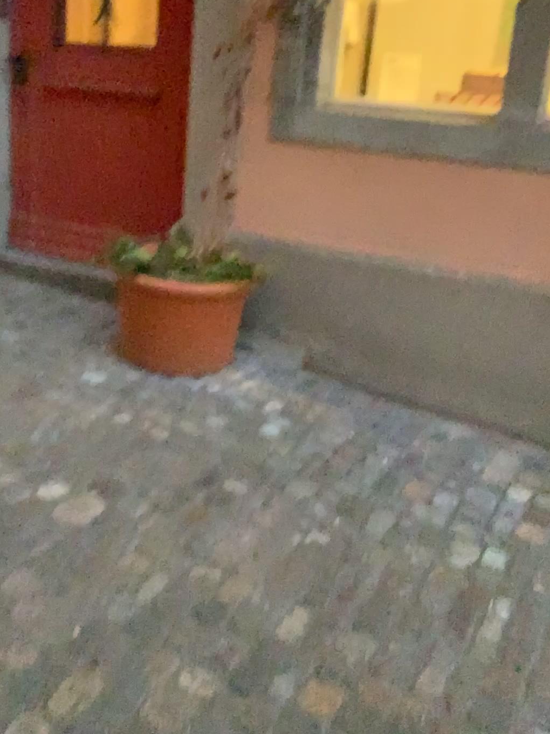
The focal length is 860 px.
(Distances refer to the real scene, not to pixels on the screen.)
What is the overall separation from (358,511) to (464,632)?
1.72 ft

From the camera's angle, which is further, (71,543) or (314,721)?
(71,543)

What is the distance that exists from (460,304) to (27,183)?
220 centimetres

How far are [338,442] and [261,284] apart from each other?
82 centimetres

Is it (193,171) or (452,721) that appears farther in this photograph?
(193,171)

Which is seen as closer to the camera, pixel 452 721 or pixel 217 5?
pixel 452 721

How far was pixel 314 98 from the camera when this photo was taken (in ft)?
10.4

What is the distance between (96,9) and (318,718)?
418 centimetres

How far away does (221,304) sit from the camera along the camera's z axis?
10.0 ft

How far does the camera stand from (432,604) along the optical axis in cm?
206

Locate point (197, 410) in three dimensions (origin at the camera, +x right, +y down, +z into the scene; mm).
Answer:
(-260, 144, 2896)

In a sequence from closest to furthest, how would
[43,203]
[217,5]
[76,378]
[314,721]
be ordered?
[314,721]
[76,378]
[217,5]
[43,203]

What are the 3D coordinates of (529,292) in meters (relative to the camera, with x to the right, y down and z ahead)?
(0.84, -0.25, 2.89)

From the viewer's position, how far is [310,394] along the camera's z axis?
3.18m

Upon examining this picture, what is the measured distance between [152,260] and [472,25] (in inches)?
66.1

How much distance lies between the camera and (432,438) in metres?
2.95

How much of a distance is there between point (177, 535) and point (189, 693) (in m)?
0.54

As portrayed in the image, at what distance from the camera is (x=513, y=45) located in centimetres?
284

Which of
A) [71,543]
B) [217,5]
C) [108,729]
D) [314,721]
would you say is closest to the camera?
[108,729]

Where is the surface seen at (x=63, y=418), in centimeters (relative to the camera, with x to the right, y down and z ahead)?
(-65, 16, 267)

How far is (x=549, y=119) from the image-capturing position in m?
2.92

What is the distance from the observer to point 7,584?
1878mm

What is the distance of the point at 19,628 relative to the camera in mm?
1756
